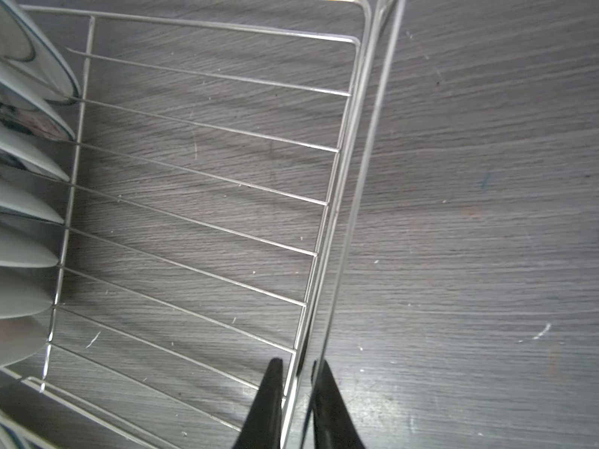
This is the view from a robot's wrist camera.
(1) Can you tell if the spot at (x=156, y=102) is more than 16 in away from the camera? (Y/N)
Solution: N
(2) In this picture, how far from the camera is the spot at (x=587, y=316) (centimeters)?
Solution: Relative to the camera, the spot at (x=587, y=316) sits at a depth of 14.5 cm.
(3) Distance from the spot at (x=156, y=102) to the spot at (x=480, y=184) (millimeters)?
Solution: The segment joining the spot at (x=480, y=184) and the spot at (x=156, y=102) has a length of 242 mm.
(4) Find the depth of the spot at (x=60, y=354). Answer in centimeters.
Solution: The spot at (x=60, y=354) is at a depth of 23.7 cm.
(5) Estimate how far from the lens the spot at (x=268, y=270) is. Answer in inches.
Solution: The range from the camera to the spot at (x=268, y=270) is 7.4 in.
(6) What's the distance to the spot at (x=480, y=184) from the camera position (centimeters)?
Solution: In this image, the depth of the spot at (x=480, y=184) is roughly 15.6 cm.
